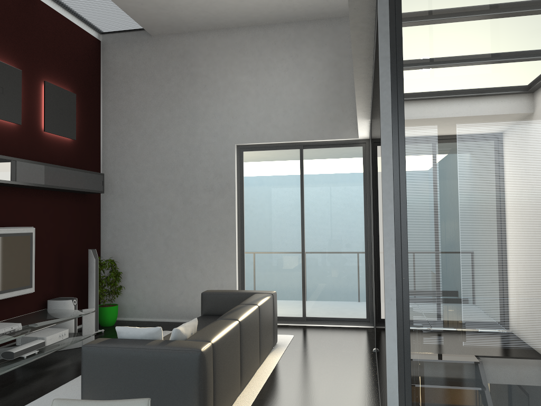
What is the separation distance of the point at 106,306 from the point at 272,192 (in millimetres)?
2982

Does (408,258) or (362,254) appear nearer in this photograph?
(408,258)

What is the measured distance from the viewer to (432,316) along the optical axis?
218 cm

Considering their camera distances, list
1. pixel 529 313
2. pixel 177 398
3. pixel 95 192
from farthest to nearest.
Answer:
pixel 95 192
pixel 177 398
pixel 529 313

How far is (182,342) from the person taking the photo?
331 cm

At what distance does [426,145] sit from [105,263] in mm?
6375

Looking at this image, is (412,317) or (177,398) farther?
(177,398)

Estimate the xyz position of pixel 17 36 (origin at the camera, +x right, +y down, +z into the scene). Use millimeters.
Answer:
(-3128, -2062, 5797)

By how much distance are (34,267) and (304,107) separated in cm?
421

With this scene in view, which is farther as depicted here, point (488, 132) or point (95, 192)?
point (95, 192)

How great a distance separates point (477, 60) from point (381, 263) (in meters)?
1.26

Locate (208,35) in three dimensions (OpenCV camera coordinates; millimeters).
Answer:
(-965, -2607, 7281)

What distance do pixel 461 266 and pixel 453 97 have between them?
0.79 meters

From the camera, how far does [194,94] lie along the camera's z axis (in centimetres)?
729

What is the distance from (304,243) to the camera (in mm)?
6968

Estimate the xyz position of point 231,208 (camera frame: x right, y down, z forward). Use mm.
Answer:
(-589, 76, 7104)

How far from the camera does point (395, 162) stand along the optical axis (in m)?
2.23

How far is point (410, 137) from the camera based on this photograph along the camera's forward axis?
2.22 m

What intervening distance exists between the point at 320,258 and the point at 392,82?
193 inches

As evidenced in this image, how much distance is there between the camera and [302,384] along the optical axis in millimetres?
4371

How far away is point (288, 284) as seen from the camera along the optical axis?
699 cm

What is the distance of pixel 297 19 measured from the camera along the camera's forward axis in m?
6.95

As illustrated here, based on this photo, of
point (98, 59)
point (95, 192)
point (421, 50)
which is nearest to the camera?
point (421, 50)
